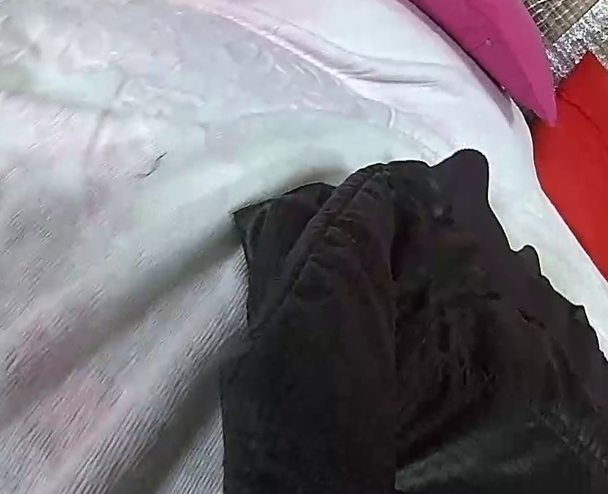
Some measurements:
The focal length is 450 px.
Prompt: Estimate how far from the lens pixel (156,377) is. (Unit: centimetres)
Response: Approximately 15.2 centimeters.

Prompt: I'd like the distance from the camera to pixel (36,40). (Unit: centimetres)
Response: Depth: 24.3 centimeters.

Prompt: Determine the distance from pixel (36,40) to pixel (156,377). (Unit: centimetres)
Response: Just about 24.7 centimeters.

Prompt: Do you think pixel (238,379) or pixel (0,364) is closer to the camera?
Response: It looks like pixel (238,379) is nearer.

Prompt: Pixel (198,125) is how far from the camera? (Unit: centimetres)
Response: 25.0 centimeters.

Prompt: how far between pixel (0,364) and pixel (238,379)
(Unit: centimetres)
Response: Straight line: 9.1 centimeters.

